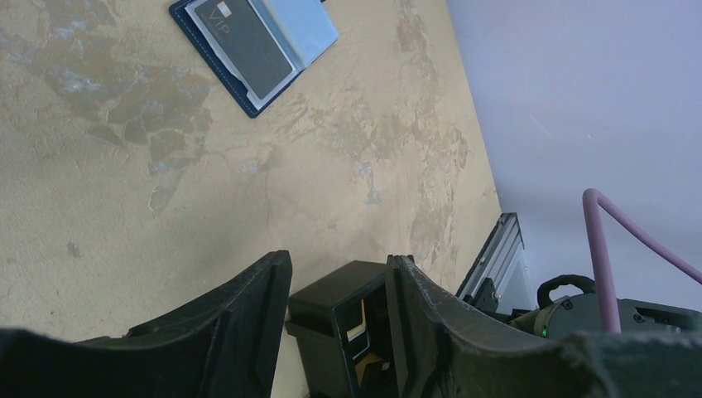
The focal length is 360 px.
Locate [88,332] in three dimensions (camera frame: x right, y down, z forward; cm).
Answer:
(-17.5, 8.7, 23.2)

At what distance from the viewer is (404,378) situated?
10.3cm

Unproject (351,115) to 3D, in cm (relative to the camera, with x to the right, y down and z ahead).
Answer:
(-0.5, -10.0, 42.4)

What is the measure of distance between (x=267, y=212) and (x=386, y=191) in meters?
0.18

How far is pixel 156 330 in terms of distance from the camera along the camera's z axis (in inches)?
2.72

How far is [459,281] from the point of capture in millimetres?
610

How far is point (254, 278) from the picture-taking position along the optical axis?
0.351 ft

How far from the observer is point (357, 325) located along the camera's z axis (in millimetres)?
357

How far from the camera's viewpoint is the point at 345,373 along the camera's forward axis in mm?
308

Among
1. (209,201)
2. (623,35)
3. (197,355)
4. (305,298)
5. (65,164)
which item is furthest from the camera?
(623,35)

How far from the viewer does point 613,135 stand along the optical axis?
1.995ft

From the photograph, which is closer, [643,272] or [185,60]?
[185,60]

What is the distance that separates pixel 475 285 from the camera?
653 mm

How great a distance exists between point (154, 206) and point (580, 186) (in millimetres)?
722

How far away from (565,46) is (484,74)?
139 millimetres

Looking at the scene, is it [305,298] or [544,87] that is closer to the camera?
[305,298]

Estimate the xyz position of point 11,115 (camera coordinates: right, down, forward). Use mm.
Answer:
(-203, -50, 208)

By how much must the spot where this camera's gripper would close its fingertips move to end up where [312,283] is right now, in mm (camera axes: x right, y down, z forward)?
(-37, 62, 221)

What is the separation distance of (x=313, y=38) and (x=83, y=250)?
26.9 centimetres

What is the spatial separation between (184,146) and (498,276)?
647 mm

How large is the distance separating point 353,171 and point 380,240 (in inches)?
3.86

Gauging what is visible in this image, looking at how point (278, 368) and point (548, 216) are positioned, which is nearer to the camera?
point (278, 368)

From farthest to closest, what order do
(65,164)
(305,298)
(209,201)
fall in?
(305,298) → (209,201) → (65,164)

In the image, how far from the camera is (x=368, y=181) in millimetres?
444

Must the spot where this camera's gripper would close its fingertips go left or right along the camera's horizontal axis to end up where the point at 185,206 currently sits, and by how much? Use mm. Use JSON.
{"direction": "left", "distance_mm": 126}

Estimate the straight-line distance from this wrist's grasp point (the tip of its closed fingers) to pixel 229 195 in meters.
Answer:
0.19

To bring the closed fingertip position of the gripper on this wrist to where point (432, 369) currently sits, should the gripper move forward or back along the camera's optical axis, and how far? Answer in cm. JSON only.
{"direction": "back", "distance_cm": 7.9}
